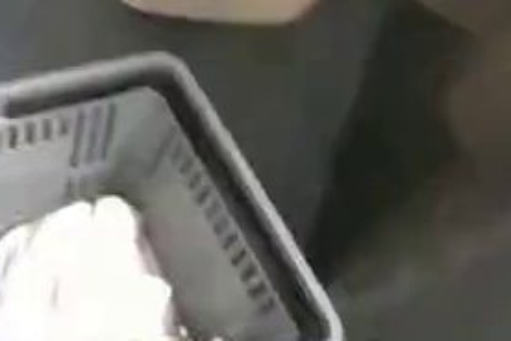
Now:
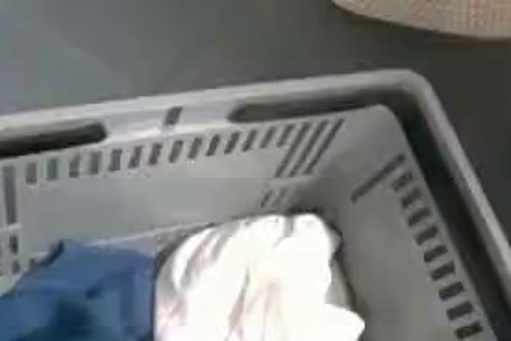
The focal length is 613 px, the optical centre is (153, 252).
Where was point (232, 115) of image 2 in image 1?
[3, 111]
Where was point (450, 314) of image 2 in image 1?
[233, 261]
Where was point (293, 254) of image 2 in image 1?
[101, 236]
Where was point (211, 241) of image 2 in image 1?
[24, 236]
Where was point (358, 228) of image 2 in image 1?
[155, 203]
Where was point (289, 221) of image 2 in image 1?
[93, 206]
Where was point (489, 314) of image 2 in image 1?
[258, 255]
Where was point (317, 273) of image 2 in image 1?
[127, 249]
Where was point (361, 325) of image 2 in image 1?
[170, 289]
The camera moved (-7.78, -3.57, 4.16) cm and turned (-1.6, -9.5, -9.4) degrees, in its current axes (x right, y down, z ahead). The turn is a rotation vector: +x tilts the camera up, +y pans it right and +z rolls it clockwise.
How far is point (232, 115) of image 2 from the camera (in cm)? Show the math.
Match in image 1: (3, 111)
Lens distortion: small
Without the rotation = (3, 111) rotated by (1.6, 9.5, 9.4) degrees = (132, 82)
Shift in x = 132 - 232 = -100 px
Pixels from centre = 132 - 153 = -21 px
Depth = (focal length * move right - pixels from centre * move ahead) / shift = (613 * (-7.78) - (-21) * 4.16) / (-100) = (-4769.14 - (-87.36)) / (-100) = -4681.78 / (-100) = 46.8 cm
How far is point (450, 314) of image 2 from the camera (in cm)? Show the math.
Match in image 1: (233, 261)
Lens distortion: small
Without the rotation = (233, 261) rotated by (1.6, 9.5, 9.4) degrees = (338, 266)
Shift in x = 338 - 450 = -112 px
Pixels from centre = 338 - 153 = 185 px
Depth = (focal length * move right - pixels from centre * move ahead) / shift = (613 * (-7.78) - 185 * 4.16) / (-112) = (-4769.14 - 769.6) / (-112) = -5538.74 / (-112) = 49.5 cm
